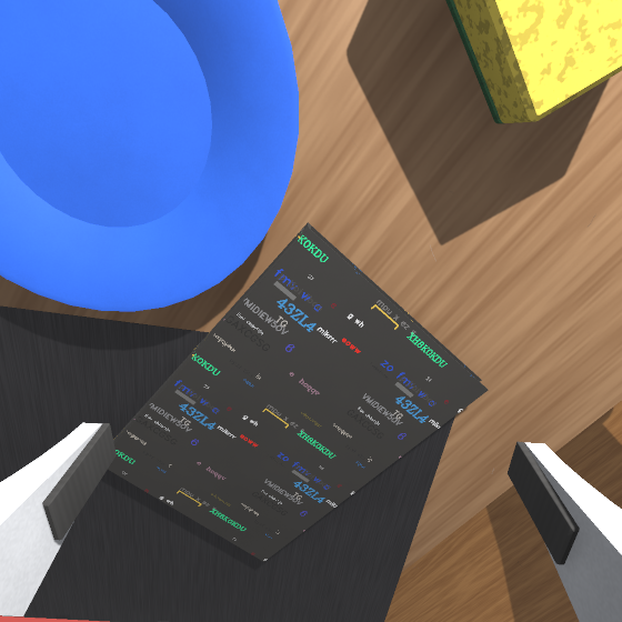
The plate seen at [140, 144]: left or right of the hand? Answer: Left
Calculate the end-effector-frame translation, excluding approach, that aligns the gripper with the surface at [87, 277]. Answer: Left by 4.3 inches, up by 0.5 inches
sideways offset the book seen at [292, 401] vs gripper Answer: Left by 0.5 inches
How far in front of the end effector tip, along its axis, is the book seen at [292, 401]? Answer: 3.9 inches
